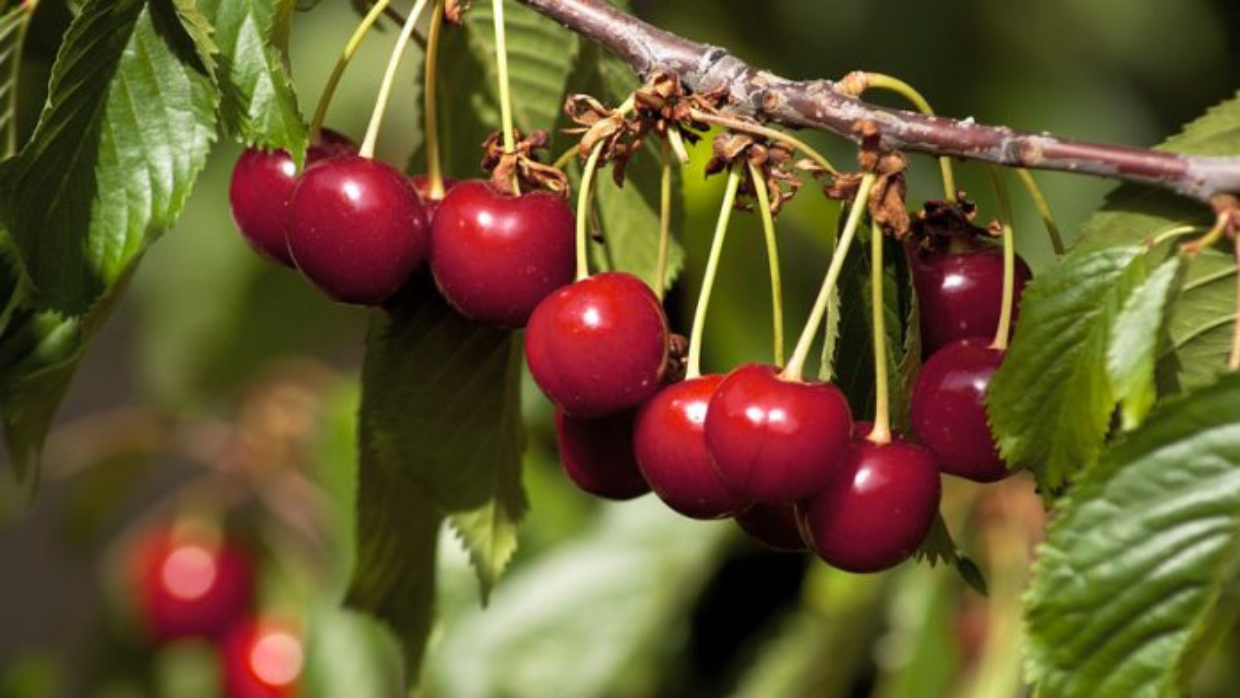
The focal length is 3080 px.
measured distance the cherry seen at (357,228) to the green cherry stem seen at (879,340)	3.4 inches.
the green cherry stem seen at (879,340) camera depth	18.7 inches.
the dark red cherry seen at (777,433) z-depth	18.2 inches.
